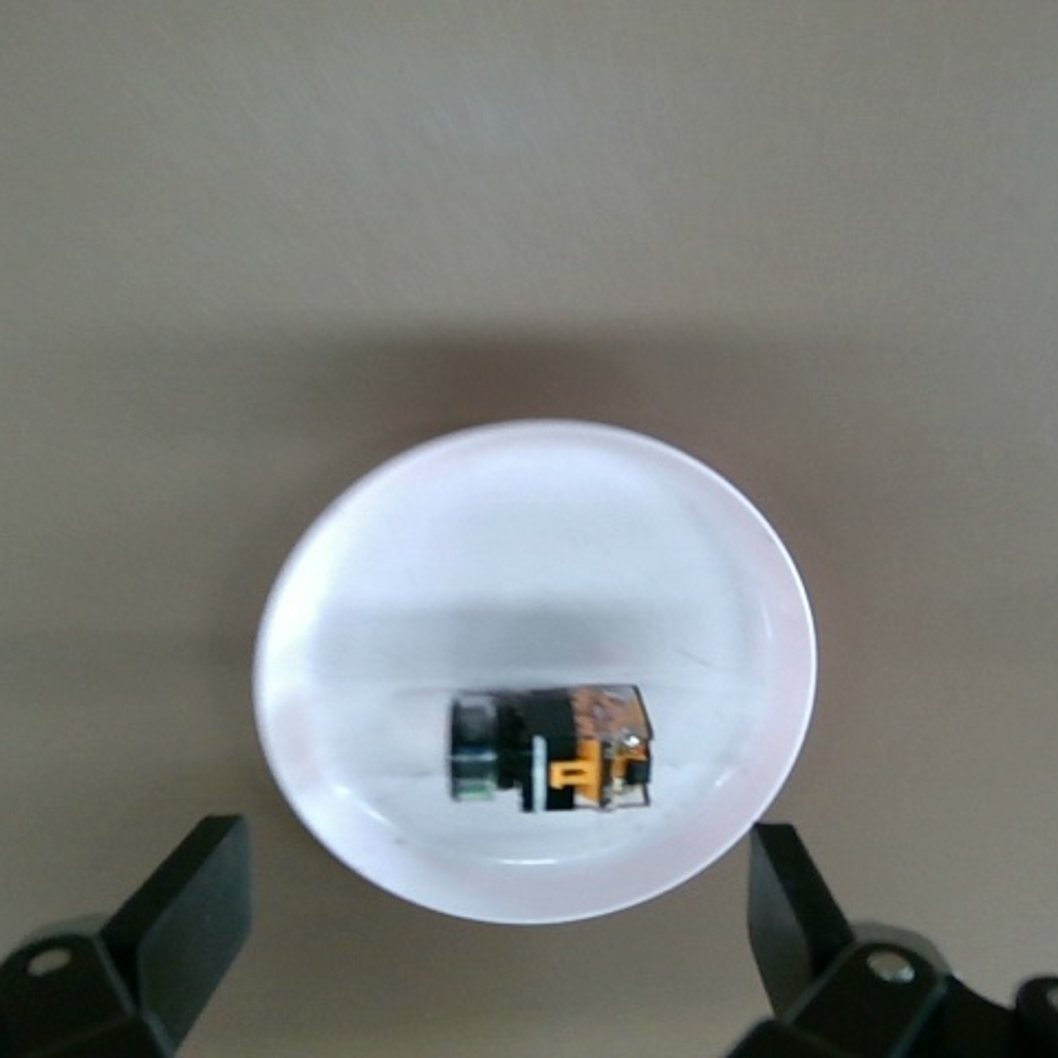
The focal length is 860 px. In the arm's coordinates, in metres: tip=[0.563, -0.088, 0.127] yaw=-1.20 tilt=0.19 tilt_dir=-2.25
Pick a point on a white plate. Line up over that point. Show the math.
White plate: pixel (516, 556)
Going straight down, the gripper lands at: (489, 606)
Error right in the image ≈ 0.009 m
Error up in the image ≈ 0.018 m
Image right, in the arm's axes = (cos(yaw), sin(yaw)) = (cos(-1.20), sin(-1.20)) = (0.362, -0.932)
Image up, in the arm's axes = (-sin(yaw), cos(yaw)) = (0.932, 0.362)
Move = error right · image right + error up · image up = 0.009 · (0.362, -0.932) + 0.018 · (0.932, 0.362) = (0.020, -0.002) m
Target = tip + move = (0.563, -0.088) + (0.020, -0.002) = (0.583, -0.090) m
Distance to move = √(0.020² + (-0.002)²) = 0.02010 m
Lined up to begin with (within 0.02 m)? 0.02010 ≥ 0.02, so no
